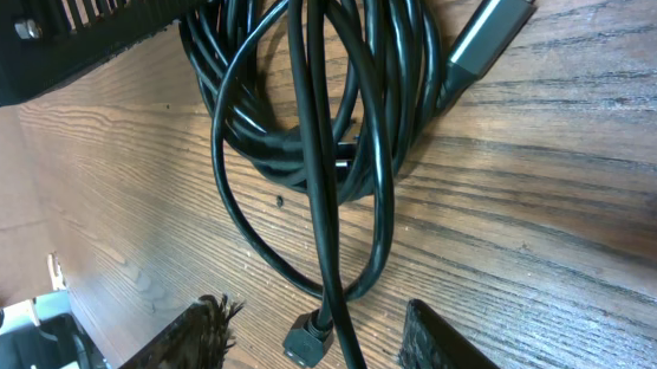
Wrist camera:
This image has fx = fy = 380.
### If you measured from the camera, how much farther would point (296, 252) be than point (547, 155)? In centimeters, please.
Approx. 8.8 cm.

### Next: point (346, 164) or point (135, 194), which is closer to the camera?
Point (346, 164).

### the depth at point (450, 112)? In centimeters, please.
Approx. 11.7 cm.

